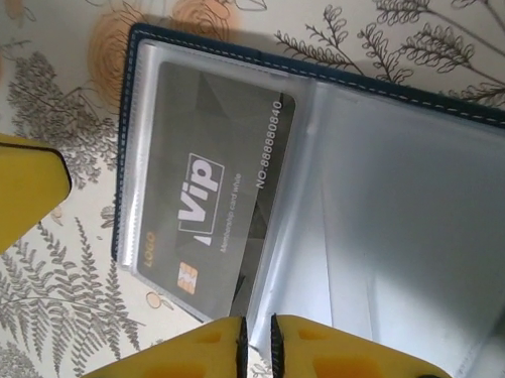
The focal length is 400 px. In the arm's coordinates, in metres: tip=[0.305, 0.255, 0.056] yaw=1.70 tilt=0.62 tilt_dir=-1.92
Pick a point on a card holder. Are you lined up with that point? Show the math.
Card holder: pixel (288, 187)
Going straight down, the gripper lands at: (316, 283)
Error right in the image ≈ -0.009 m
Error up in the image ≈ 0.028 m
Image right, in the arm's axes = (cos(yaw), sin(yaw)) = (cos(1.70), sin(1.70)) = (-0.129, 0.992)
Image up, in the arm's axes = (-sin(yaw), cos(yaw)) = (-0.992, -0.129)
Move = error right × image right + error up × image up = -0.009 × (-0.129, 0.992) + 0.028 × (-0.992, -0.129) = (-0.027, -0.013) m
Goal = tip + move = (0.305, 0.255) + (-0.027, -0.013) = (0.278, 0.242) m
Length of the move = √((-0.027)² + (-0.013)²) = 0.030 m
Lined up (within 0.02 m)? 0.030 ≥ 0.02, so no
